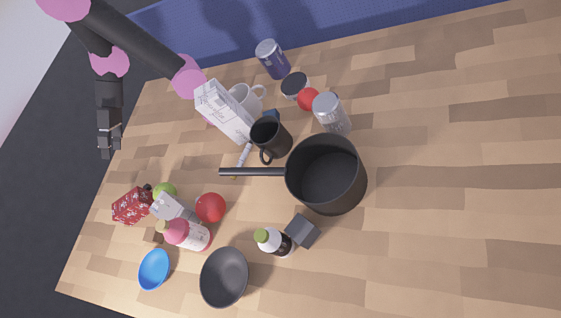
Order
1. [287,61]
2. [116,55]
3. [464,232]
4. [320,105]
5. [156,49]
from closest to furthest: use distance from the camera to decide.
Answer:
[464,232] → [320,105] → [156,49] → [116,55] → [287,61]

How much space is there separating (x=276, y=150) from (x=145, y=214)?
1.600 ft

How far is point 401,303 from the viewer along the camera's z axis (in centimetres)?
55.8

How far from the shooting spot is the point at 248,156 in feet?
2.892

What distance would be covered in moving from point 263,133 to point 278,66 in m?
0.221

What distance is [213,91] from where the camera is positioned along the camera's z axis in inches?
29.64

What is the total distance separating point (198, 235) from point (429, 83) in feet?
2.221

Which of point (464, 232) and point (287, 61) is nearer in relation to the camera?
point (464, 232)

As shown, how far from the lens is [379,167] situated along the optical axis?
690mm

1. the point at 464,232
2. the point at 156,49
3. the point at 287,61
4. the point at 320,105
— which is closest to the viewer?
the point at 464,232

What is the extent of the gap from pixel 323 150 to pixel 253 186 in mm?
218

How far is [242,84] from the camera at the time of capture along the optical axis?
91.3cm

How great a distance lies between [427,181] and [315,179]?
248 millimetres

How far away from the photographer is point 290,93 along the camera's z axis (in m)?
0.869

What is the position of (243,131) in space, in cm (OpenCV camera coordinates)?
(-10.7, -7.9, 86.8)

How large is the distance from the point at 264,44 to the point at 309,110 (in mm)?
252

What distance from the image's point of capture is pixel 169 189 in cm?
90.1

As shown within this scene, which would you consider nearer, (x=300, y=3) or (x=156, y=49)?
(x=156, y=49)

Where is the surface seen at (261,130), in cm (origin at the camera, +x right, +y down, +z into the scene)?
(-5.2, -7.8, 83.8)

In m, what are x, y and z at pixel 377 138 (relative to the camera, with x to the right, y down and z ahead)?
(0.232, -0.050, 0.725)

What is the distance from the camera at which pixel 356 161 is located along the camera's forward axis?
719 millimetres

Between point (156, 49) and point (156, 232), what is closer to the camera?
point (156, 49)

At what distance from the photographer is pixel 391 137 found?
2.329ft
